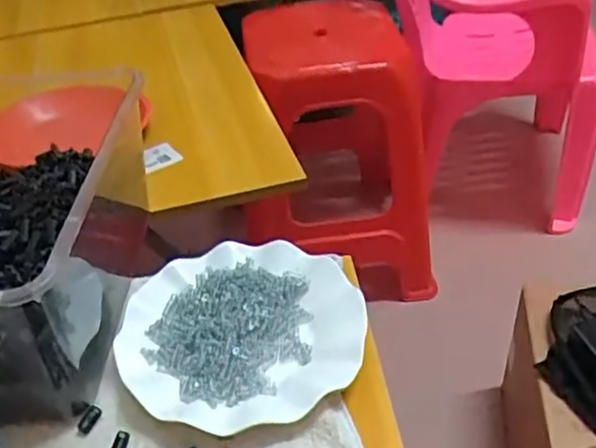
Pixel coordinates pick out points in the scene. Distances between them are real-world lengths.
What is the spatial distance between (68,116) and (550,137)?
127.3 cm

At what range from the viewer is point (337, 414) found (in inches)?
16.96

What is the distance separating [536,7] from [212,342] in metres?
0.840

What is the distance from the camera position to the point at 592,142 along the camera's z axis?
1.376 m

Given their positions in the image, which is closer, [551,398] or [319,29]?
[551,398]

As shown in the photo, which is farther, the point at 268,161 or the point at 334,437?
the point at 268,161

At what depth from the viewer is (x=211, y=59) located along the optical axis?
876mm

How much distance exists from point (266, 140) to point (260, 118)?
51 mm

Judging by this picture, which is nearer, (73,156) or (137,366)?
(137,366)

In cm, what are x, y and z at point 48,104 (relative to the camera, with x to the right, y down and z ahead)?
(-29.3, -14.0, 75.1)

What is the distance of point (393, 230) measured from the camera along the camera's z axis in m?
1.139

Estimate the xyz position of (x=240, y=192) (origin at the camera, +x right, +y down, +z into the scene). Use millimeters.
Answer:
(-60, -33, 673)

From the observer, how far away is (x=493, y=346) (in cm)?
119.8

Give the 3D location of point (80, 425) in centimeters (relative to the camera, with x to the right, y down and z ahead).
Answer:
(-15.0, 13.9, 43.9)

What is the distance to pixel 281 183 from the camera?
2.176 ft

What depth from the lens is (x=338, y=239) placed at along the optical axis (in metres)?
1.130

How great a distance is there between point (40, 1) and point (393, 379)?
90.4 cm

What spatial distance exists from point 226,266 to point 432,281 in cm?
76.1

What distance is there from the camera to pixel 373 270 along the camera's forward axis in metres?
1.183

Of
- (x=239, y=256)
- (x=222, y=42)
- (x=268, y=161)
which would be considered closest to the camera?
(x=239, y=256)

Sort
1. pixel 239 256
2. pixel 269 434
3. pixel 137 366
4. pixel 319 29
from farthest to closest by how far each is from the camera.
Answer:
1. pixel 319 29
2. pixel 239 256
3. pixel 137 366
4. pixel 269 434

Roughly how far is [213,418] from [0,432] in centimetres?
15.2

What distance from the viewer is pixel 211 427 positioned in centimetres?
41.4
